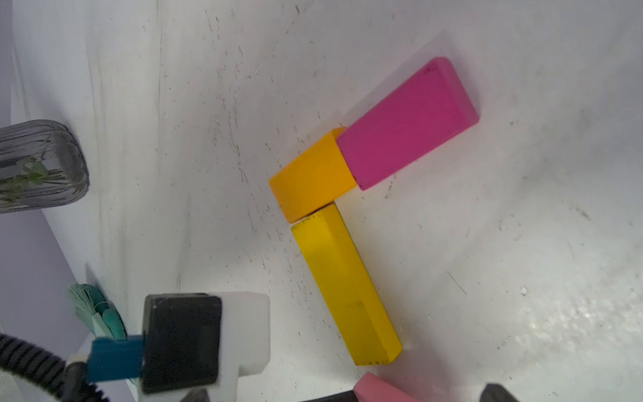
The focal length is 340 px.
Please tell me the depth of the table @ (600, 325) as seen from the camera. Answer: around 12.9 centimetres
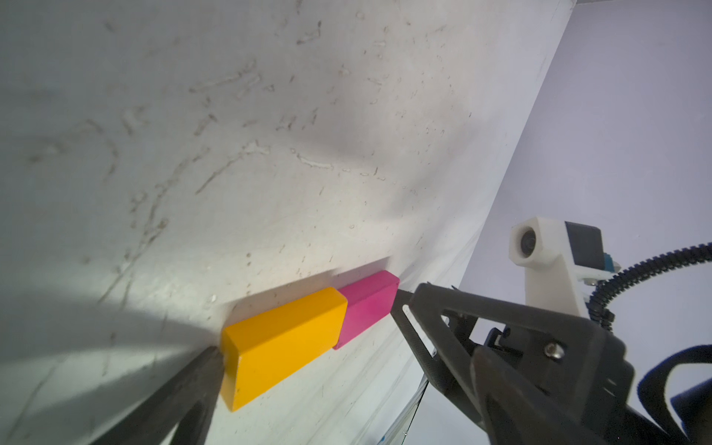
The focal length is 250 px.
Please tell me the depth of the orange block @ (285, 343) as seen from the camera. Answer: around 10.5 centimetres
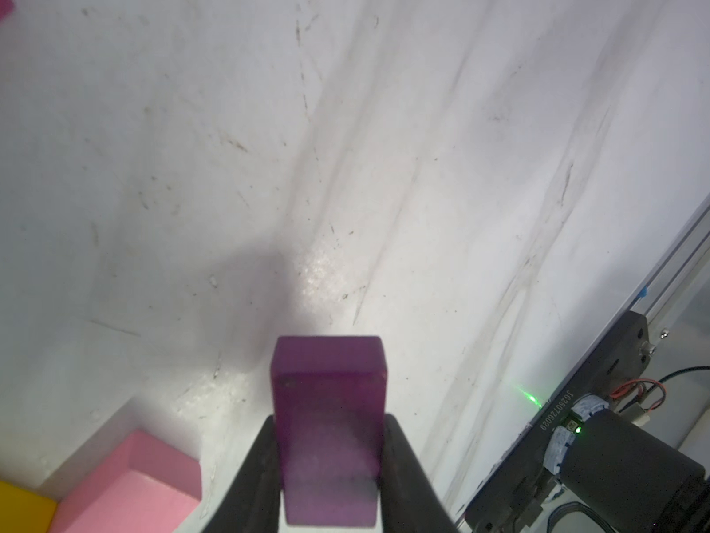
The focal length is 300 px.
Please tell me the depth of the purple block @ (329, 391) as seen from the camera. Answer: around 7.4 centimetres
